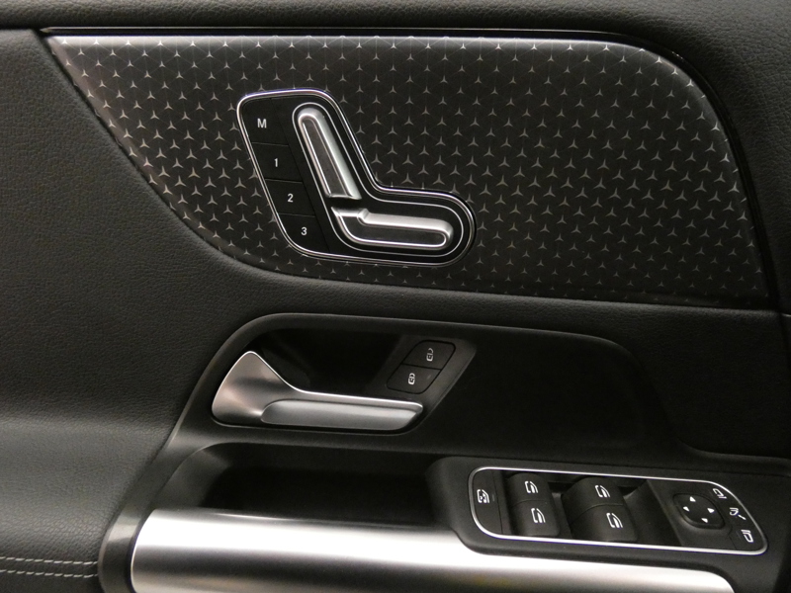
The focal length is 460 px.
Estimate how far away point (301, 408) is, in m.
0.247
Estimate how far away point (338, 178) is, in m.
0.222
